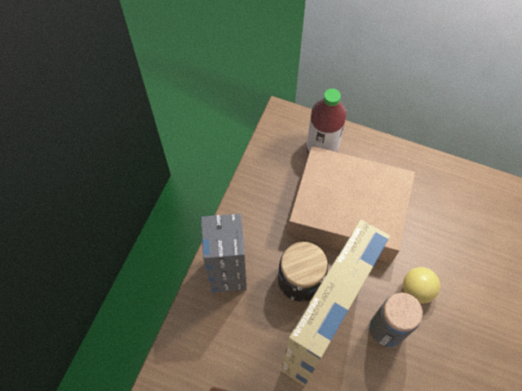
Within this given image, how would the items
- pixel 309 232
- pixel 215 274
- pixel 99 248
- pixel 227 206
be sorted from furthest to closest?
pixel 99 248 > pixel 227 206 > pixel 309 232 > pixel 215 274

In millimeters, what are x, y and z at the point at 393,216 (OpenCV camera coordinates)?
(253, 40, 1067)

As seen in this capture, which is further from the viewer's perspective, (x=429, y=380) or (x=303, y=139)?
(x=303, y=139)

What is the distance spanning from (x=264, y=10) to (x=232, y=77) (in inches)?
14.03

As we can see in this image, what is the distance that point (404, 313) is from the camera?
923mm

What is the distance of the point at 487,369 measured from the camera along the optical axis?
1.014m

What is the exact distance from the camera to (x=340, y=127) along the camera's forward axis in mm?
1096

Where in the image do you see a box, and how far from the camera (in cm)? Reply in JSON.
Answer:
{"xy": [224, 252], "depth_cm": 90.0}

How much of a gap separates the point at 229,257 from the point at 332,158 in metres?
0.340

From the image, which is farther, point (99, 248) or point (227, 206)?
point (99, 248)

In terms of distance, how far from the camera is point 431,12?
1.225 m

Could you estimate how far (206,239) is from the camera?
35.83 inches

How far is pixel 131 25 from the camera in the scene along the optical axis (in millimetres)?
2220

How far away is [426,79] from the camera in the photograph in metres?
1.407

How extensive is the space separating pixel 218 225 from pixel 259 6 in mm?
1574

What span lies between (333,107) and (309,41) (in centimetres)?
45.7

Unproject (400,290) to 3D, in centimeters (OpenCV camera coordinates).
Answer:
(26.8, 18.3, 107.8)

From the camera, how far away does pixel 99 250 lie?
156.5 centimetres
